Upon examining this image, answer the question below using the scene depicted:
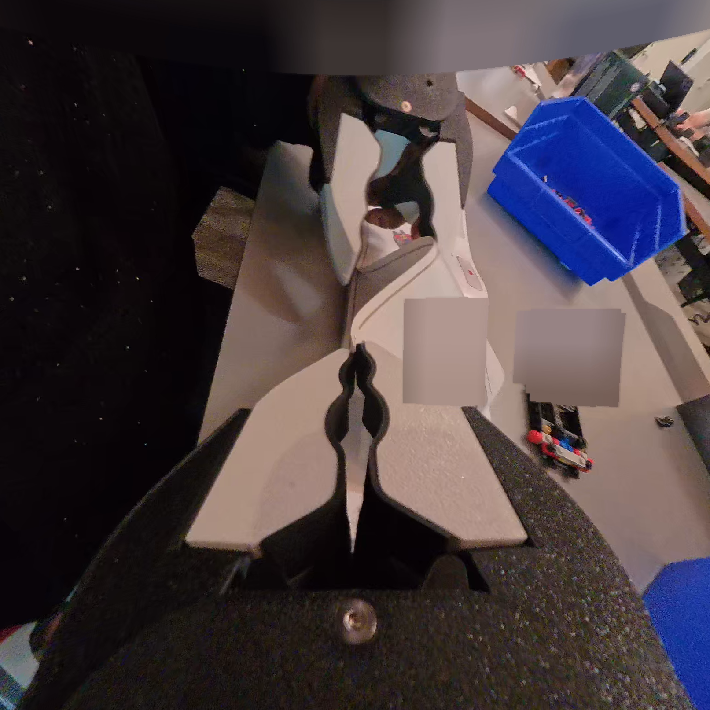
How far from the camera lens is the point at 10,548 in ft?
0.52

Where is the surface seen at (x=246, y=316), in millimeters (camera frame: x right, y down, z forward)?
(-65, -22, 216)

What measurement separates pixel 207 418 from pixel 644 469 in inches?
15.76

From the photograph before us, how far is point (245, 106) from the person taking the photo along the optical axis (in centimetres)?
28.6

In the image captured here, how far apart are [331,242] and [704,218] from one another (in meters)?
2.15

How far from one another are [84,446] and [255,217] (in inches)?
7.00

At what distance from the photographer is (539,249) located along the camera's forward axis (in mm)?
475

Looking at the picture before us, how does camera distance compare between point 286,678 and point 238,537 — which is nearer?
point 286,678

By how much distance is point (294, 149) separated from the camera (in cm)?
32.5

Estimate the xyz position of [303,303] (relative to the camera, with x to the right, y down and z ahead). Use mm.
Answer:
(-34, -34, 242)

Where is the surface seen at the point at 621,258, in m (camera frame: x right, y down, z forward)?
(0.312, -0.111, 0.414)

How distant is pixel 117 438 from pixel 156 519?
14.7cm

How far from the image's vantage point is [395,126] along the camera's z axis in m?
0.23

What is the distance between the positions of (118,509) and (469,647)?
0.721 feet

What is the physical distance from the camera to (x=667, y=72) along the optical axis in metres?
2.15

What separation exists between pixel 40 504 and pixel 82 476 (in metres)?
0.02

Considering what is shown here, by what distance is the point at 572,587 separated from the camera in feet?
0.18

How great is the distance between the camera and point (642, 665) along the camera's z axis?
1.77 inches

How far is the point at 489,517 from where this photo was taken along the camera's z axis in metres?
0.07
